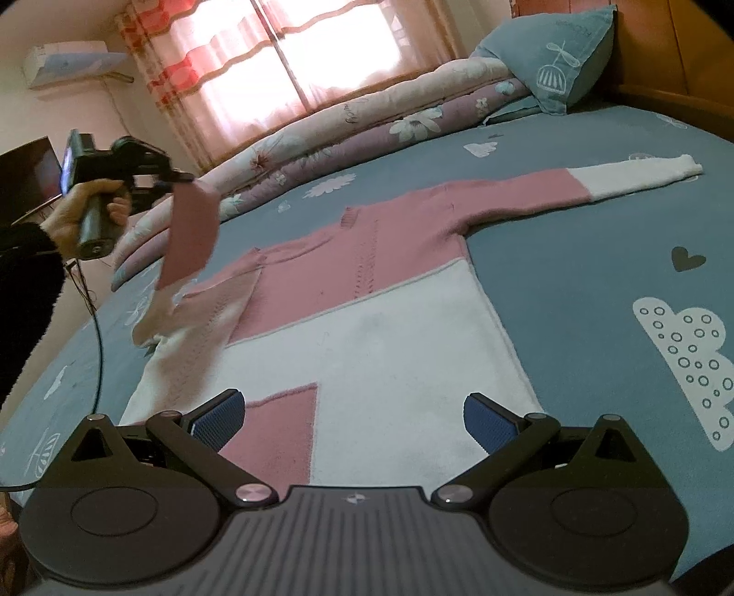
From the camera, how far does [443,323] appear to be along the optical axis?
0.26 meters

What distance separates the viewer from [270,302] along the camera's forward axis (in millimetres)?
416

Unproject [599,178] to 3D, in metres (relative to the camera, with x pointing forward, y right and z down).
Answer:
(0.333, 0.316, -0.177)

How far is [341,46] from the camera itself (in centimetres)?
181.7

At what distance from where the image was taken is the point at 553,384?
17.9 centimetres

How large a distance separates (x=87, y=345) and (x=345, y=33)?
7.757 feet

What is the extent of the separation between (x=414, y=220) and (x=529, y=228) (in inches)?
6.14

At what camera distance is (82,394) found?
0.48 metres

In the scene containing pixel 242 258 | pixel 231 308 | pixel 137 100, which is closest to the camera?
pixel 231 308

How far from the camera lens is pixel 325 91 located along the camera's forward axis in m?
2.02

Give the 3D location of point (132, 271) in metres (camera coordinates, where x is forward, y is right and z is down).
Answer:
(1.224, -0.949, -0.186)

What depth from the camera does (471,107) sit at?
2.683 feet

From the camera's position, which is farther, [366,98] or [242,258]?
[366,98]

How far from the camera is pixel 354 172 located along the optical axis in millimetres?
857

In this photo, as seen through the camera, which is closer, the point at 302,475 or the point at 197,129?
the point at 302,475

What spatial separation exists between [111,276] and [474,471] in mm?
2271

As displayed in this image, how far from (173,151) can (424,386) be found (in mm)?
2964

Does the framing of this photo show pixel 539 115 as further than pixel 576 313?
Yes

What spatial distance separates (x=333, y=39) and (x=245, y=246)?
2.07m

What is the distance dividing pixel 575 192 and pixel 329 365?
338mm

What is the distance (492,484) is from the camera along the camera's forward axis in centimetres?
5.8

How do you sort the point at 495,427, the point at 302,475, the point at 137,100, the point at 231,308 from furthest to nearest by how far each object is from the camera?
the point at 137,100 > the point at 231,308 > the point at 302,475 > the point at 495,427

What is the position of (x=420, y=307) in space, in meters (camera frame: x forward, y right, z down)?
(0.284, 0.054, -0.007)
